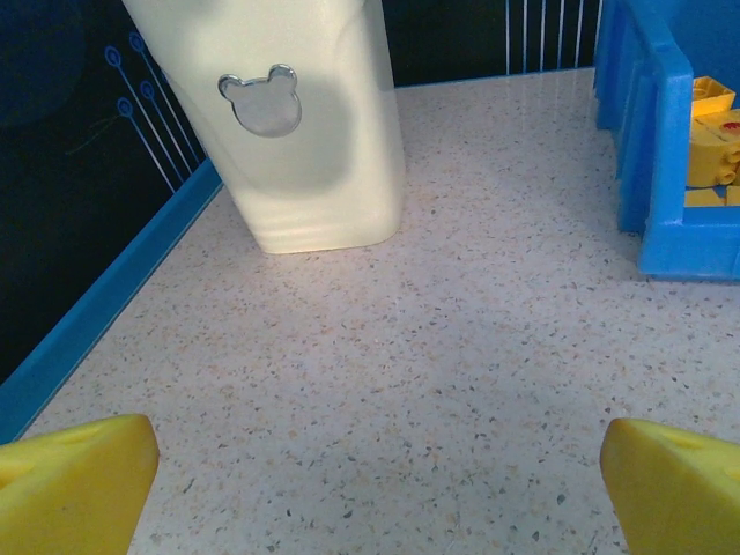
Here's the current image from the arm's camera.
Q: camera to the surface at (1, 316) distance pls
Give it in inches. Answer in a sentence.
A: The camera sees the surface at (1, 316) at a depth of 12.9 in.
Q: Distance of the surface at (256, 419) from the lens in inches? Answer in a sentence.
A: The camera is separated from the surface at (256, 419) by 9.7 in.
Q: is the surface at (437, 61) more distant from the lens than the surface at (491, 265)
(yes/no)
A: Yes
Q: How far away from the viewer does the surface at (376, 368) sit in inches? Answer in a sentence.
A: In this image, the depth of the surface at (376, 368) is roughly 10.0 in.
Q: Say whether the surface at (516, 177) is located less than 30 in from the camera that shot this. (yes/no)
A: Yes
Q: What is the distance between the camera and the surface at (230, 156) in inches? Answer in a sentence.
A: The range from the camera to the surface at (230, 156) is 11.4 in.
